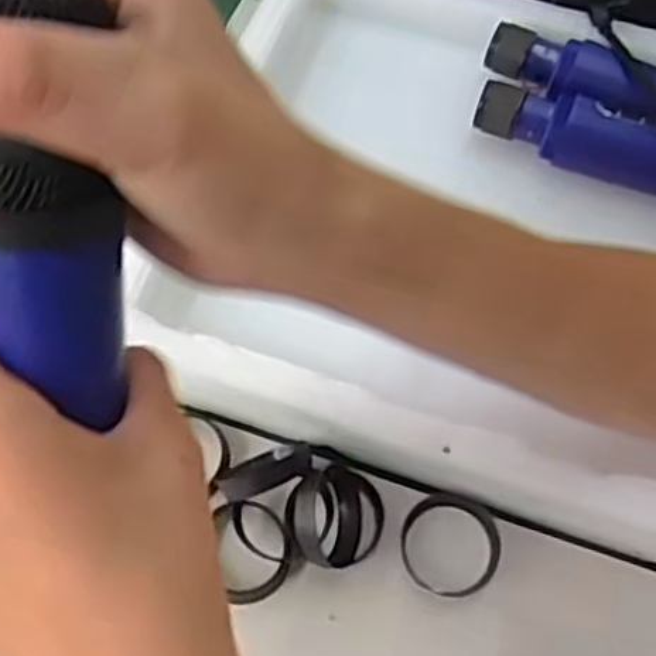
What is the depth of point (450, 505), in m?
0.393
